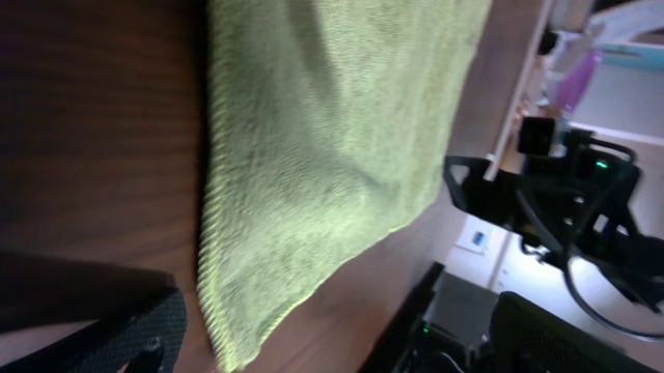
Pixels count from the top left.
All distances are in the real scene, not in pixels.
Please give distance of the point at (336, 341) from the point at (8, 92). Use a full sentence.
The Euclidean distance from the point at (336, 341) to the point at (8, 92) measures 9.4 inches.
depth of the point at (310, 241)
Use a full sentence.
In camera coordinates, the point at (310, 241) has a depth of 6.0 inches.
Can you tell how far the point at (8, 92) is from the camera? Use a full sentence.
In camera coordinates, the point at (8, 92) has a depth of 2.1 inches.
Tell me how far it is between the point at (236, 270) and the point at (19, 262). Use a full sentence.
Going straight from the point at (236, 270) to the point at (19, 262) covers 2.3 inches.
